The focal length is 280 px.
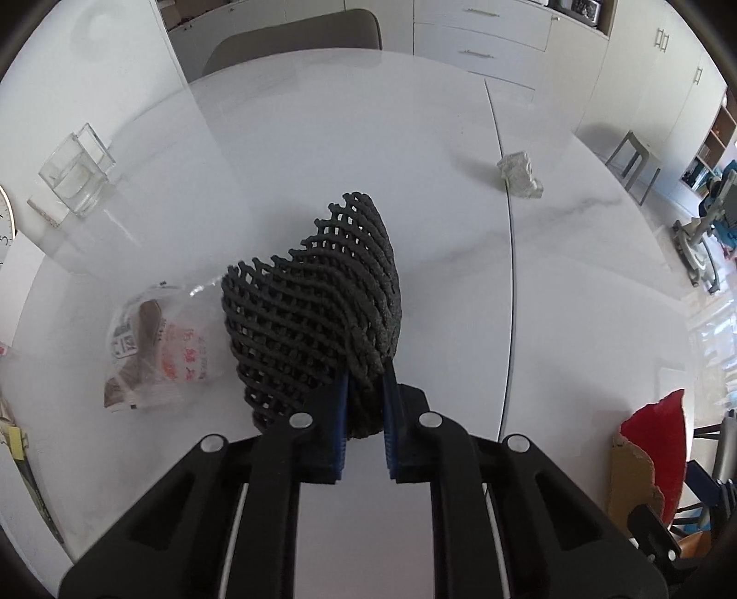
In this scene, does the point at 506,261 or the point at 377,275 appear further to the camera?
the point at 506,261

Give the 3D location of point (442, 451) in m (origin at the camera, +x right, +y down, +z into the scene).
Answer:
(0.021, 0.039, 0.064)

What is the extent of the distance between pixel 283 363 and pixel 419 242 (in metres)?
0.121

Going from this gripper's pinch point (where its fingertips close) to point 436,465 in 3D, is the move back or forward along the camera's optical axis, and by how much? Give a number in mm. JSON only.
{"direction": "back", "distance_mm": 69}

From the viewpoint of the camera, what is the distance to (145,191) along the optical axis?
0.254 metres

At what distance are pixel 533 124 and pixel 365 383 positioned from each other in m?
0.366

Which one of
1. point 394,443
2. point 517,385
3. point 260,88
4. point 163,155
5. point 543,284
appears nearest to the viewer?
point 394,443

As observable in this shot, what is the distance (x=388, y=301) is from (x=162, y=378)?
162 mm

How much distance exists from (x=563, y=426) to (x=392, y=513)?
11.4 cm

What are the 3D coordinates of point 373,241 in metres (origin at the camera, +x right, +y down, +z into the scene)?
(0.005, -0.030, 0.145)

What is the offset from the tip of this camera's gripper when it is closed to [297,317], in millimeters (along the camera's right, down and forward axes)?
(-31, -26, 2)

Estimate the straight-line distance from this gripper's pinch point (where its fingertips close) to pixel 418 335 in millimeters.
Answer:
47

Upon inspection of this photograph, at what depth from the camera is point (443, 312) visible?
0.546 feet

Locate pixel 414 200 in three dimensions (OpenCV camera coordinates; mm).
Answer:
(40, -76, 206)

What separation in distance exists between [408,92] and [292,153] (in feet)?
0.613

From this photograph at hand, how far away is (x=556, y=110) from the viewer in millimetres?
310

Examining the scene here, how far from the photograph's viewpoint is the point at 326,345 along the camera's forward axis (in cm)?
12.5

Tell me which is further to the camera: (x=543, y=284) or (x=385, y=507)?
(x=543, y=284)

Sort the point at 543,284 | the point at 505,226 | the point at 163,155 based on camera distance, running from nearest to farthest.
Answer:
the point at 543,284 < the point at 505,226 < the point at 163,155

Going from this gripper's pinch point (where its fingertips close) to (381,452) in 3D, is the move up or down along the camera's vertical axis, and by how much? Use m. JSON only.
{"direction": "down", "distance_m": 0.046}

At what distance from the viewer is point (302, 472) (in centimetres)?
6.4

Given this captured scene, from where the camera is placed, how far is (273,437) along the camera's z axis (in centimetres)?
6.8

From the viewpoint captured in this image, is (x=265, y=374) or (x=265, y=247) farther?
(x=265, y=247)

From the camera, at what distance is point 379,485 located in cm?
12.7

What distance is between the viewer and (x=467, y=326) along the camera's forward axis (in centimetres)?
16.2

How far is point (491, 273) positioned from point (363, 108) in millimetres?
245

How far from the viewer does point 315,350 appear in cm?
12.3
